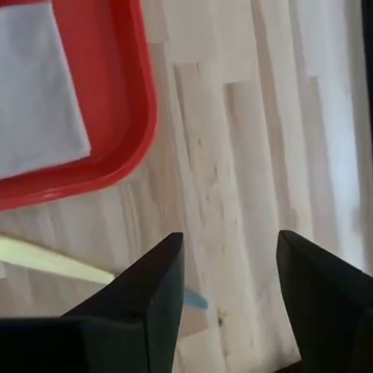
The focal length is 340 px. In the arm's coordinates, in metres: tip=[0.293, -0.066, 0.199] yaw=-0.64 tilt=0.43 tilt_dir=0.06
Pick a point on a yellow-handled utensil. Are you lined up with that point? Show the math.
Yellow-handled utensil: at (43, 262)
Going straight down, the gripper lands at: (132, 189)
Offset right in the picture ~ -0.077 m
Offset up in the picture ~ -0.060 m
Picture right, in the arm's axes = (cos(yaw), sin(yaw)) = (cos(-0.64), sin(-0.64)) = (0.802, -0.597)
Picture up, in the arm's axes = (-sin(yaw), cos(yaw)) = (0.597, 0.802)
Move = offset right * picture right + offset up * picture up = -0.077 * (0.802, -0.597) + (-0.060) * (0.597, 0.802) = (-0.098, -0.002) m
Goal = tip + move = (0.293, -0.066) + (-0.098, -0.002) = (0.195, -0.068) m
Distance to move = sqrt((-0.098)**2 + (-0.002)**2) = 0.098 m
Lined up (within 0.02 m)? 0.098 >= 0.02, so no
